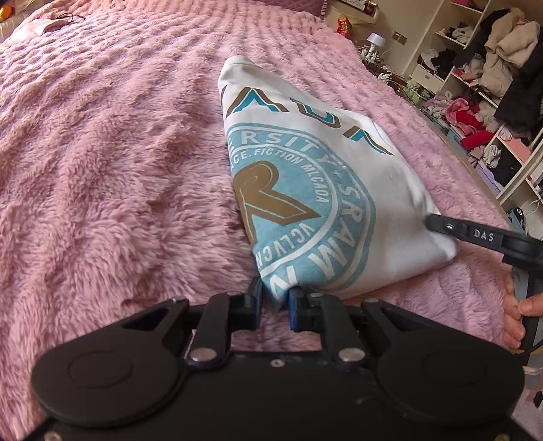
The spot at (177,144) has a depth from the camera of 0.213 m.
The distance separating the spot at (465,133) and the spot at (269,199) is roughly 2.236 m.
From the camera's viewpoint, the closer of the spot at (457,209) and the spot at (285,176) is the spot at (285,176).
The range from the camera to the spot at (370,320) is 0.079 m.
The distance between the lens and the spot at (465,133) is 1.568 m.
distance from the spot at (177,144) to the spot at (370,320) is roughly 0.212 m
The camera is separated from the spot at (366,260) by 0.160 m.
